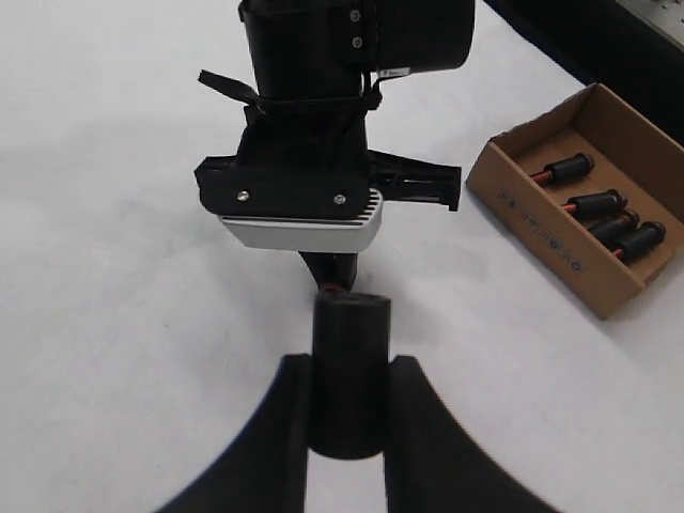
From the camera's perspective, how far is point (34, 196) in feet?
1.17

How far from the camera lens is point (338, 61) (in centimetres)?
22.6

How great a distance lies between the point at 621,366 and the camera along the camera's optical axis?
0.35 m

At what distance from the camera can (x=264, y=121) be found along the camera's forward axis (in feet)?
0.80

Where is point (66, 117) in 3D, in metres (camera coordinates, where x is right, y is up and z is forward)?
(-0.212, 0.088, 0.397)

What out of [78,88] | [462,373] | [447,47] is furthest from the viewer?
[78,88]

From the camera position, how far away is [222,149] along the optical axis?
1.301ft

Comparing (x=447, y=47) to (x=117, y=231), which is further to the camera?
(x=117, y=231)

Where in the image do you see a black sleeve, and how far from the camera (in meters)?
(351, 320), 0.111 meters

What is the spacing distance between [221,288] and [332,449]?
0.24 m

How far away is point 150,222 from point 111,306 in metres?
0.06

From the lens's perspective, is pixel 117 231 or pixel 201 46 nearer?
pixel 117 231

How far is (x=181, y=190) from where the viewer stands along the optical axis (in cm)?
37.1

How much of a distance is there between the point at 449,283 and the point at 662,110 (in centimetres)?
34.1

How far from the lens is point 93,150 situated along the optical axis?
38.3 cm

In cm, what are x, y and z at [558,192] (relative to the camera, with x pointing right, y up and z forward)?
(17.5, 3.4, 43.3)

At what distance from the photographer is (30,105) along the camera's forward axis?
15.71 inches

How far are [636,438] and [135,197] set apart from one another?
0.36 metres
